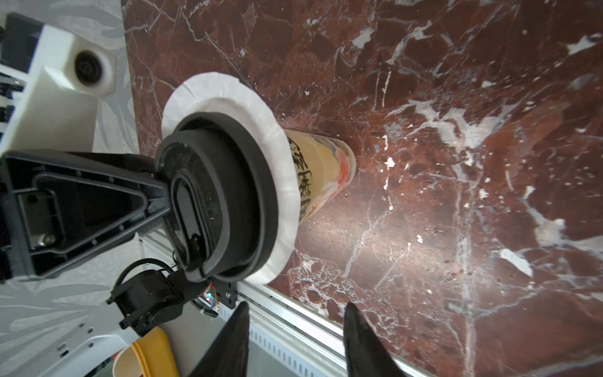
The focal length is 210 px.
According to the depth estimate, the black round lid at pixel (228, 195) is 94 mm from the camera.
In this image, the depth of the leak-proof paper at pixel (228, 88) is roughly 108 mm.
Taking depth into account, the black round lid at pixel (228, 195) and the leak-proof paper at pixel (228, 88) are 53 mm apart.
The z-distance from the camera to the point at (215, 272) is 106 mm.
